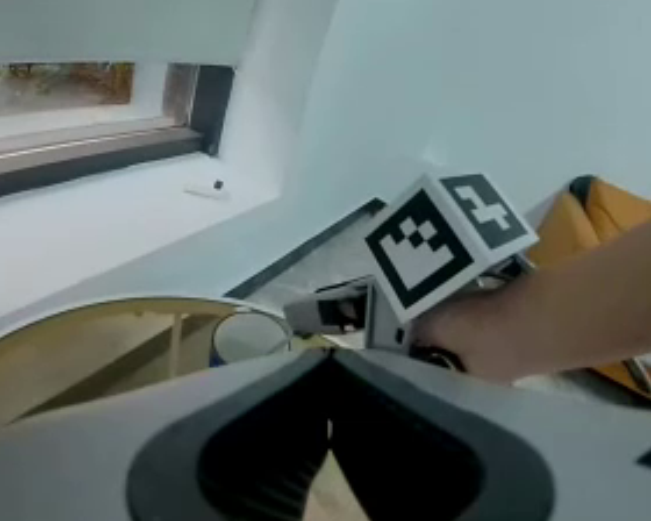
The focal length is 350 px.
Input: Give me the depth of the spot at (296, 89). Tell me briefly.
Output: 29.7 in from the camera.
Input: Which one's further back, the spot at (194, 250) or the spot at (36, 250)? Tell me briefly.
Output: the spot at (194, 250)
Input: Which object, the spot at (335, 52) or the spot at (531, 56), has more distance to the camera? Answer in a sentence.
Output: The farther one is the spot at (531, 56).
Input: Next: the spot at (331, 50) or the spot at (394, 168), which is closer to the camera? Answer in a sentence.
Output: It's the spot at (331, 50).
